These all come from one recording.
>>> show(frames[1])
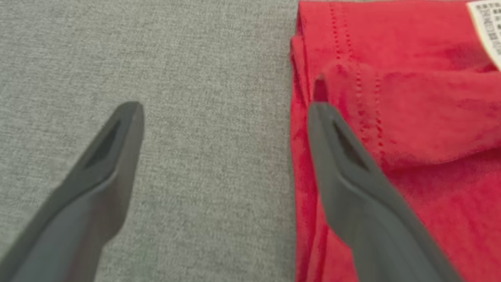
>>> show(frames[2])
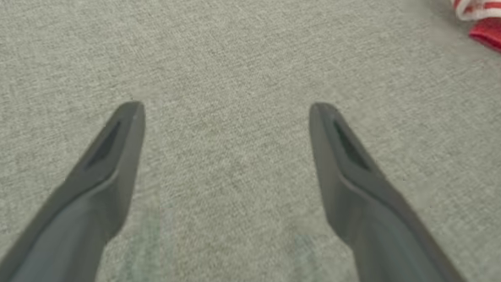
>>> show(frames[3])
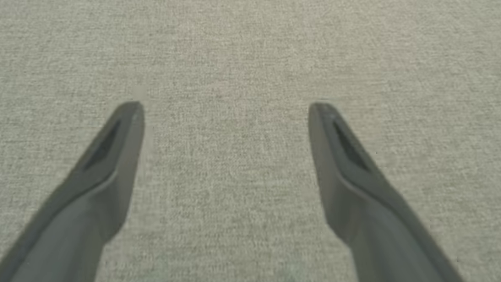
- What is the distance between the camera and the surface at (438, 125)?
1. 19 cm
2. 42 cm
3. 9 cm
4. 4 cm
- 1. 19 cm
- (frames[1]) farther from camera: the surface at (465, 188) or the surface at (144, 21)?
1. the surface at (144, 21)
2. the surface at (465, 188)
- 1. the surface at (144, 21)
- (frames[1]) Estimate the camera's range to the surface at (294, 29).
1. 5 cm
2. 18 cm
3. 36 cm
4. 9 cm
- 2. 18 cm
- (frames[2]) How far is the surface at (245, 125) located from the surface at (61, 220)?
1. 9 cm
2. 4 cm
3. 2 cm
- 1. 9 cm
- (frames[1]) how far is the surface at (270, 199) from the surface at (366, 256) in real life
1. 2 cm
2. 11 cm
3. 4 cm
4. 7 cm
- 4. 7 cm
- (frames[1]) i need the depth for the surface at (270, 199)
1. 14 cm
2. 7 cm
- 1. 14 cm
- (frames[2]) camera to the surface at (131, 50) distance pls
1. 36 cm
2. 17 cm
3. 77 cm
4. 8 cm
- 2. 17 cm
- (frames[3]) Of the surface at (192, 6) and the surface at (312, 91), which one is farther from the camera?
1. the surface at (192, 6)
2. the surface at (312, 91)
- 1. the surface at (192, 6)
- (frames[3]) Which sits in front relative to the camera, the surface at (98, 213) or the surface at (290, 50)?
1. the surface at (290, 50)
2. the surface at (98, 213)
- 2. the surface at (98, 213)
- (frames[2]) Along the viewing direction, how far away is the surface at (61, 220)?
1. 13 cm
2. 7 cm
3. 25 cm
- 2. 7 cm
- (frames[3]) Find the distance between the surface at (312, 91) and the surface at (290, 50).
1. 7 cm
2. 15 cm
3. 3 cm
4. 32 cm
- 3. 3 cm
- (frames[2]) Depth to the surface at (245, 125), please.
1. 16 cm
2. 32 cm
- 1. 16 cm
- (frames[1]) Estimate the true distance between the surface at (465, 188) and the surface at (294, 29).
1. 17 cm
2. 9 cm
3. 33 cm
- 2. 9 cm
